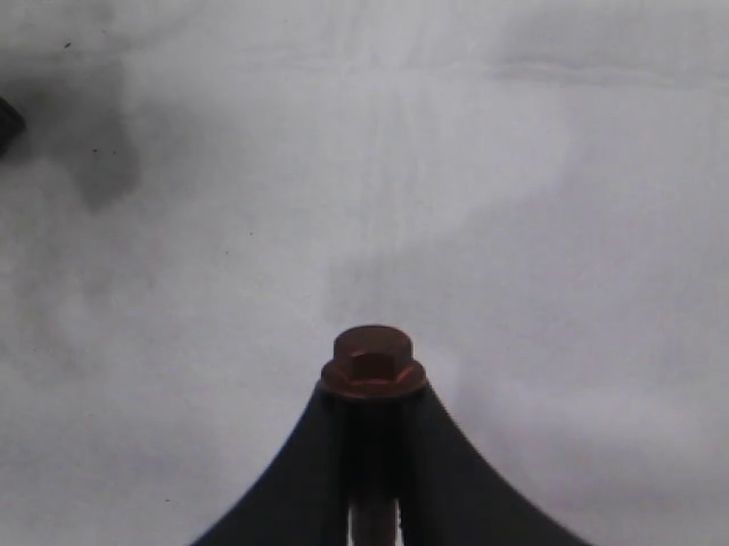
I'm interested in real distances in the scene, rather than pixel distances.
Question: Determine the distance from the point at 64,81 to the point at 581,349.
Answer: Straight-line distance, the point at 64,81 to the point at 581,349: 21 cm.

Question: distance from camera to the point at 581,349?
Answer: The point at 581,349 sits 19 cm from the camera.

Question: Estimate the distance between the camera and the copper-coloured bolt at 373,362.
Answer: In this image, the depth of the copper-coloured bolt at 373,362 is roughly 10 cm.

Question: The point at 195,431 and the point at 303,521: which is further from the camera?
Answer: Looking at the point at 195,431 and the point at 303,521, the one further back is the point at 195,431.

